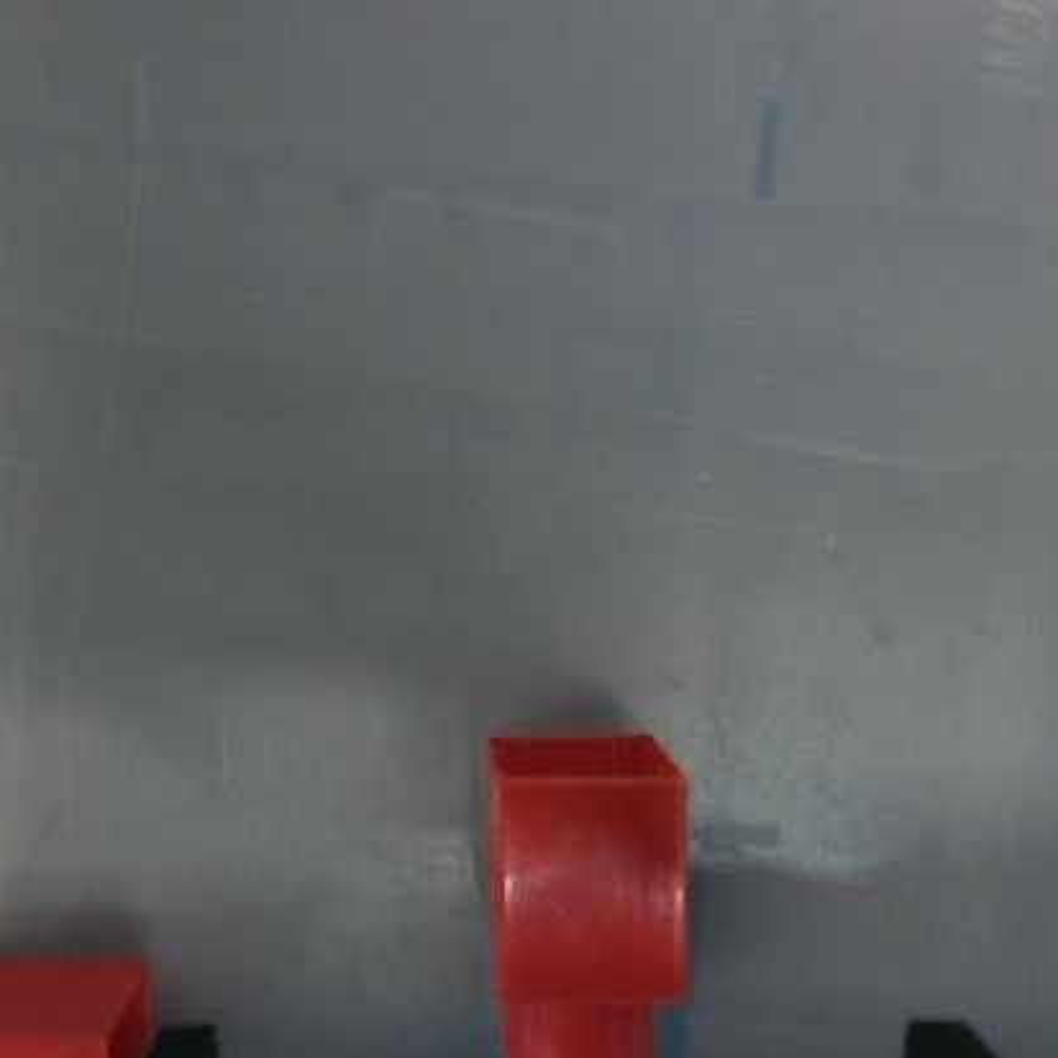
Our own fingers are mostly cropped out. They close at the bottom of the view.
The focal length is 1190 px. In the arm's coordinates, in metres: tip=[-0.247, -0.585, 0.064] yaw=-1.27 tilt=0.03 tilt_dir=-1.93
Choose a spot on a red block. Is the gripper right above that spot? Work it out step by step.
Red block: at (587, 933)
Going straight down, the gripper lands at: (549, 960)
Error right in the picture ≈ 0.007 m
Error up in the picture ≈ 0.004 m
Picture right, in the arm's axes = (cos(yaw), sin(yaw)) = (cos(-1.27), sin(-1.27)) = (0.296, -0.955)
Picture up, in the arm's axes = (-sin(yaw), cos(yaw)) = (0.955, 0.296)
Move = error right × picture right + error up × picture up = 0.007 × (0.296, -0.955) + 0.004 × (0.955, 0.296) = (0.006, -0.006) m
Goal = tip + move = (-0.247, -0.585) + (0.006, -0.006) = (-0.241, -0.591) m
Length of the move = √(0.006² + (-0.006)²) = 0.008 m
Lined up (within 0.02 m)? 0.008 < 0.02, so yes
